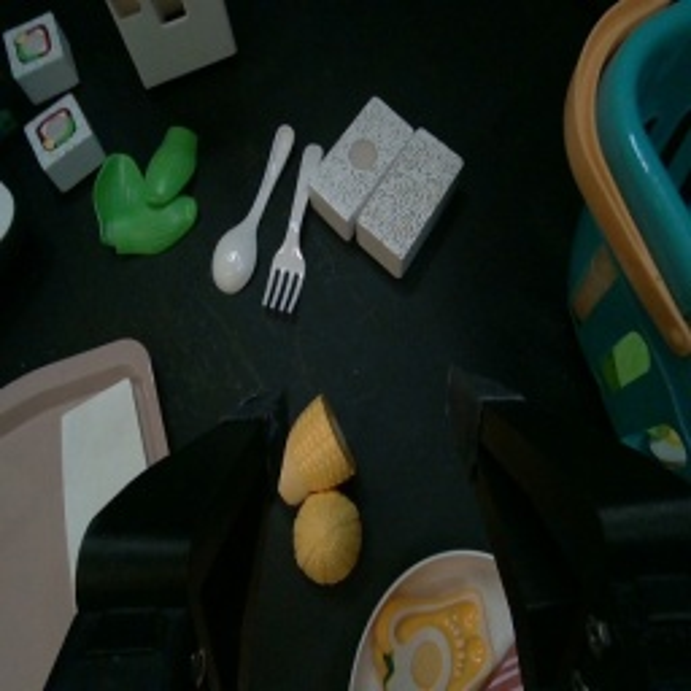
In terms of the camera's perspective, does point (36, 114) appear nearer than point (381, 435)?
No

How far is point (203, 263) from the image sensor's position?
29.5 centimetres

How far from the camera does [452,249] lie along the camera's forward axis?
28.4 cm

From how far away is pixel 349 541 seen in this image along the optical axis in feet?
0.727

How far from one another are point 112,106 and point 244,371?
216 mm

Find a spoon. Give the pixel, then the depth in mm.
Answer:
(244,230), 290 mm

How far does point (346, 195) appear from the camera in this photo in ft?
0.918

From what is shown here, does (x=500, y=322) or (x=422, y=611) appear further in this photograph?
(x=500, y=322)

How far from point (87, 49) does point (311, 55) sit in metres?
0.198

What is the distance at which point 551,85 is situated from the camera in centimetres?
31.7

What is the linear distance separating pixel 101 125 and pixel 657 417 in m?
0.402

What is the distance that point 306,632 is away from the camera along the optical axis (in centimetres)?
22.4

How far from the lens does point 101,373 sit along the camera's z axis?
264mm

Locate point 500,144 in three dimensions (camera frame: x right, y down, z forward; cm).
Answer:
(11.3, -11.0, 30.5)

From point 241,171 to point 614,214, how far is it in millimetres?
244

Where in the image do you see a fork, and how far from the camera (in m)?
[290, 236], 0.289 m

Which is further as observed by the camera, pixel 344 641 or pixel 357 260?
pixel 357 260

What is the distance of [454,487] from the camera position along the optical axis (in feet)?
0.786

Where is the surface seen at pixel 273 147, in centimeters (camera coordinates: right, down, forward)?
(-5.2, -11.0, 31.1)
